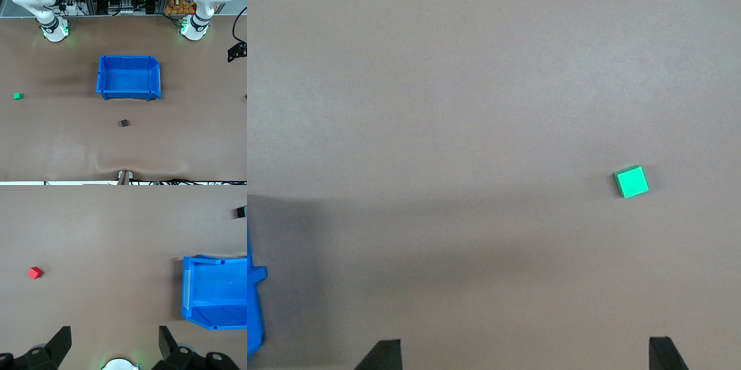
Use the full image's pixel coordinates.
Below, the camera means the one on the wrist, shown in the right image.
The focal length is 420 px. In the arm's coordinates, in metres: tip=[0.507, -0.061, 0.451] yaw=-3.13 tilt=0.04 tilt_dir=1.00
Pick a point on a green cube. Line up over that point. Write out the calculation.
Green cube: at (632, 181)
Where the gripper would land: (549, 186)
Offset right in the picture ~ 0.115 m
Offset up in the picture ~ 0.012 m
Picture right, in the arm's axes = (cos(yaw), sin(yaw)) = (cos(-3.13), sin(-3.13)) = (-1.000, -0.012)
Picture up, in the arm's axes = (-sin(yaw), cos(yaw)) = (0.012, -1.000)
Move = offset right * picture right + offset up * picture up = 0.115 * (-1.000, -0.012) + 0.012 * (0.012, -1.000) = (-0.115, -0.013) m
New position = tip + move = (0.507, -0.061) + (-0.115, -0.013) = (0.392, -0.074) m
Distance to move = sqrt((-0.115)**2 + (-0.013)**2) = 0.116 m
Already lined up (within 0.02 m)? 0.116 >= 0.02, so no
